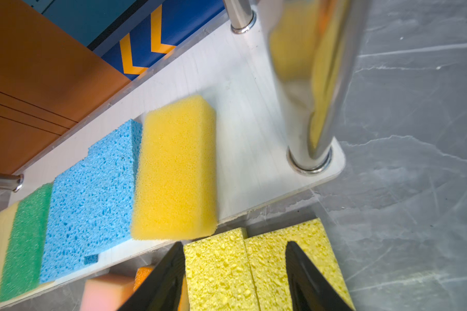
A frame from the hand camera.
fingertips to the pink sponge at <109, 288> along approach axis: 2.3 inches.
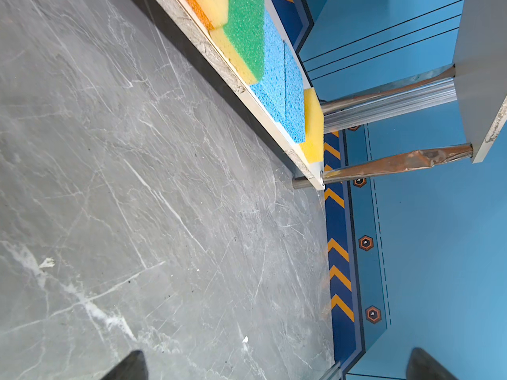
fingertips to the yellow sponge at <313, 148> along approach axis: 15.2 inches.
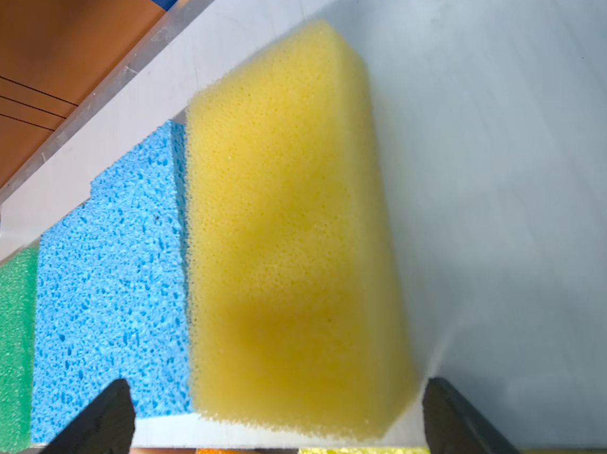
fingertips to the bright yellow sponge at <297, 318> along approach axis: 0.6 inches.
